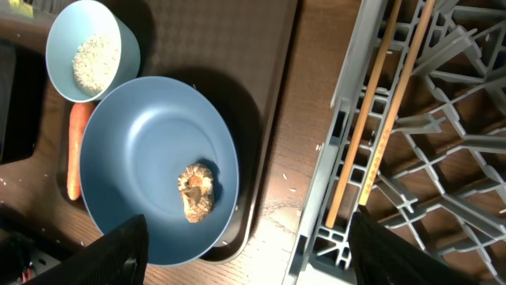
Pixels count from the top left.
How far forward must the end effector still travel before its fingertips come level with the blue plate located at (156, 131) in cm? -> About 22.1 cm.
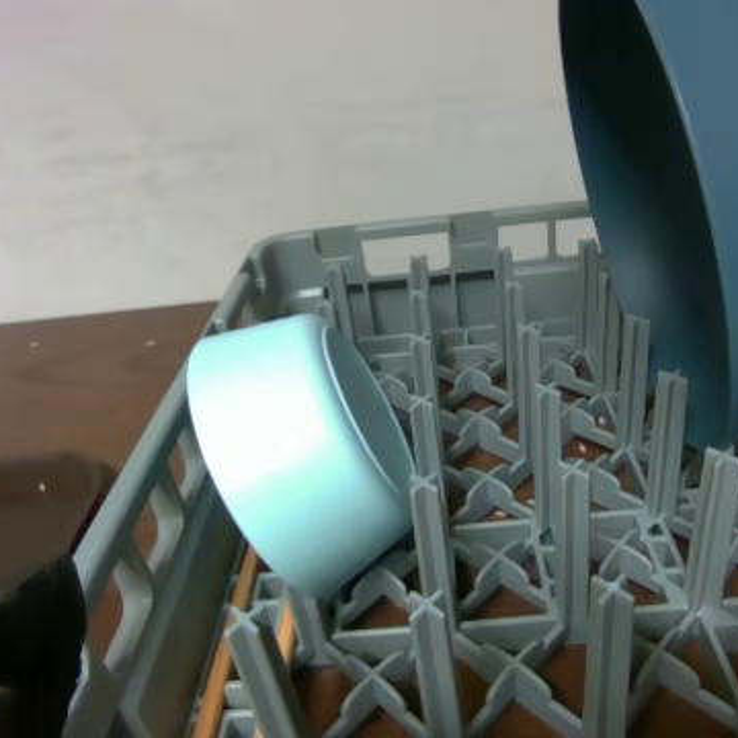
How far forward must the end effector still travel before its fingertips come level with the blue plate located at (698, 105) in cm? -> About 11.0 cm.
